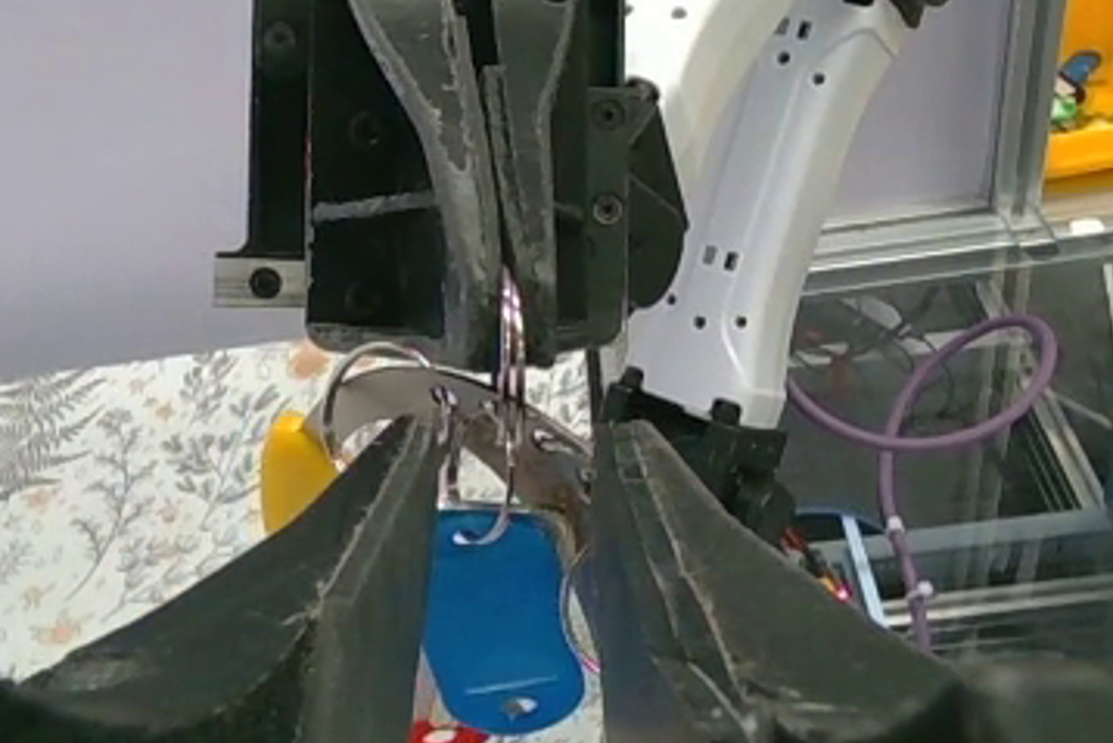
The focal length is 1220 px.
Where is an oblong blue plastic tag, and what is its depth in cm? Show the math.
Location: (498, 629)
Opposite edges: (475, 508), (518, 735)
Span in pixels = √((518 − 475)² + (735 − 508)²) = 231 px
Actual span ≈ 3.1 cm
Depth = focal length × actual span / span in pixels = 1220 × 3.1 / 231 = 16.4 cm
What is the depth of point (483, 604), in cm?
15.5
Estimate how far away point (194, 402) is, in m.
0.813
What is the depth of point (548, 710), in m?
0.160
